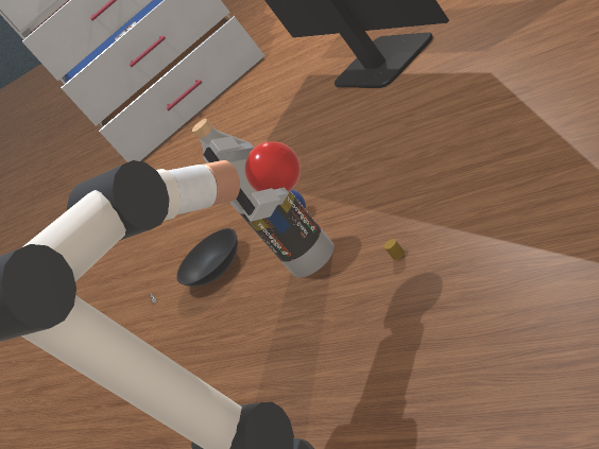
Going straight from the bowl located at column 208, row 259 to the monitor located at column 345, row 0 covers 0.62 m.
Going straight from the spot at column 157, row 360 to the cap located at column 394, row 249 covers 0.50 m.
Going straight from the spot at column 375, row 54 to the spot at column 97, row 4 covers 0.91 m.
